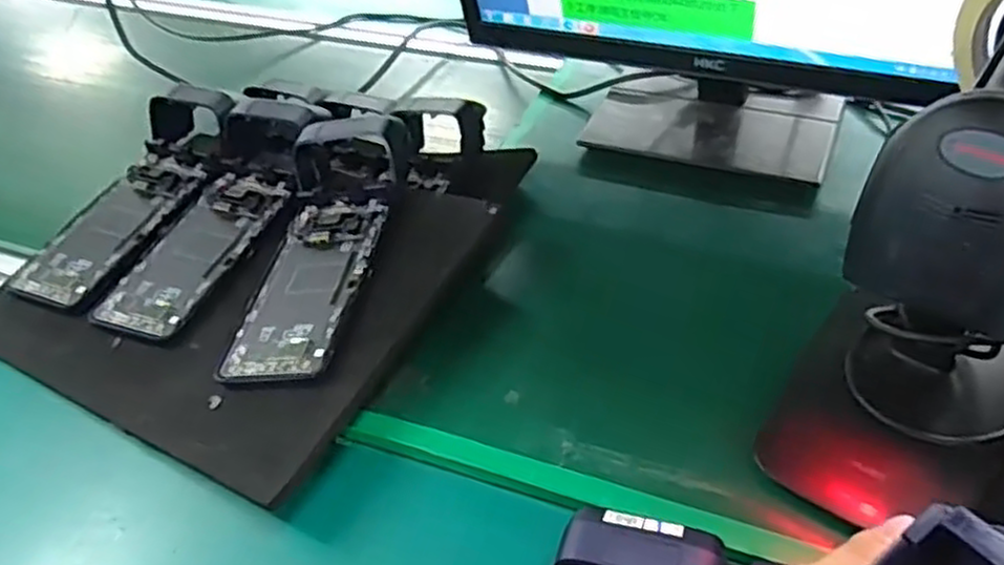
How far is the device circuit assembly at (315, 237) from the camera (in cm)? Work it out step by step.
Opposite edges: (368, 113), (275, 382)
Physical size ≈ 19.7 cm
Size in the image = √((368 − 275)² + (382 − 113)²) = 285 px
Focal length ≈ 760 px
Depth = focal length × physical size ÷ size in the image = 760 × 19.7 ÷ 285 = 52.5 cm
